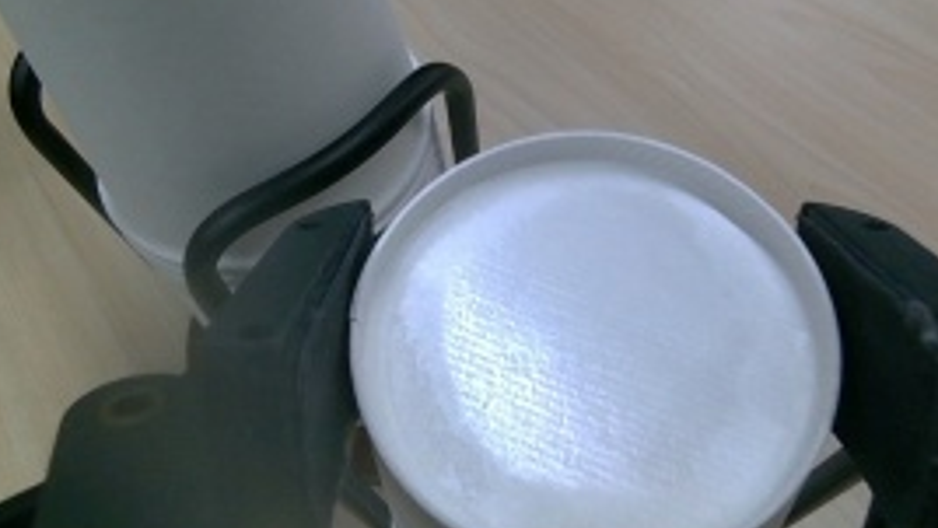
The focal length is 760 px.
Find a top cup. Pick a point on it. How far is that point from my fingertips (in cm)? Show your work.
Where the fingertips would meet: at (576, 253), depth ≈ 11.2 cm
Top cup: at (593, 351), depth ≈ 7.9 cm
Forward = object depth - fingertip depth = 7.9 - 11.2 = -3.3 cm
Right of the fingertips ≈ -0.1 cm
Down from the fingertips ≈ 0.8 cm
Total distance = √(forward² + right² + down²) = √((-3.3)² + (-0.1)² + 0.8²) = 3.4 cm
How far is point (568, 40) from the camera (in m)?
0.34
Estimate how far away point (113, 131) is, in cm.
12.7
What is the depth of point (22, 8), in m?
0.11
